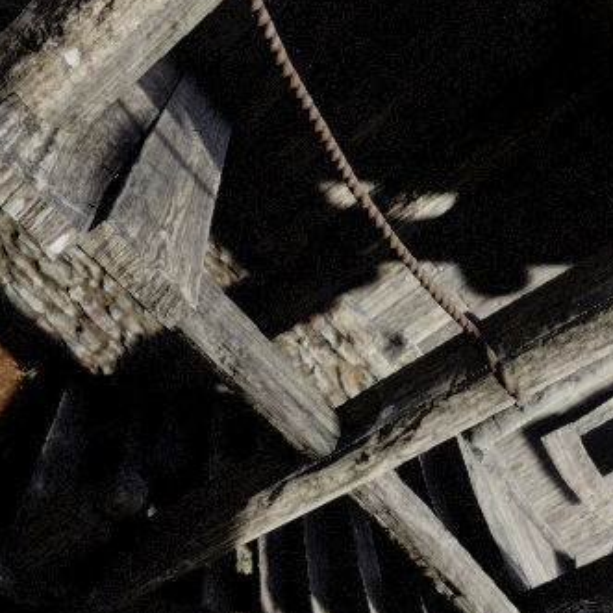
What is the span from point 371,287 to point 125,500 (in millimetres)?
2887

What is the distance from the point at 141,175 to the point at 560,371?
2114 millimetres

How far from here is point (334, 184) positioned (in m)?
4.78

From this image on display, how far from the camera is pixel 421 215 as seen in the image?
4856 mm

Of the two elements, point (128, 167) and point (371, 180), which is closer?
point (128, 167)

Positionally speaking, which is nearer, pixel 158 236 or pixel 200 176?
pixel 158 236

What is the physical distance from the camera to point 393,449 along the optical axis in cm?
311

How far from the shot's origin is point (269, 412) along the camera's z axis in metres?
2.95

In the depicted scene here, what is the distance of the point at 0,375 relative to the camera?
472cm

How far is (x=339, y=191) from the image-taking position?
189 inches

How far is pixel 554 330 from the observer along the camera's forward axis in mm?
2950

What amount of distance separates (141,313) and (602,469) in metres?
5.16

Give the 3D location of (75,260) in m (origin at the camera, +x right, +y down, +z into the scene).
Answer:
(-1.94, -0.39, 4.74)

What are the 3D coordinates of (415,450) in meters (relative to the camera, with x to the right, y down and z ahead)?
(0.54, 0.76, 3.16)

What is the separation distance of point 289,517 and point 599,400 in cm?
420

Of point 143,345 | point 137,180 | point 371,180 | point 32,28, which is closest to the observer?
point 32,28

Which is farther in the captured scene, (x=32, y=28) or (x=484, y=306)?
(x=484, y=306)

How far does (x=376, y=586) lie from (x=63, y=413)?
284cm

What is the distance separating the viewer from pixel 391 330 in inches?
217

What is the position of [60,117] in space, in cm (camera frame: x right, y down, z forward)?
(-93, -71, 218)

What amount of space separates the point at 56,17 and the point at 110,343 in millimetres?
3496

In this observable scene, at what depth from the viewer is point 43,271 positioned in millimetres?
4735

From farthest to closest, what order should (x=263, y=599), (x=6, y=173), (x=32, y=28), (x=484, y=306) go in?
(x=484, y=306), (x=263, y=599), (x=32, y=28), (x=6, y=173)
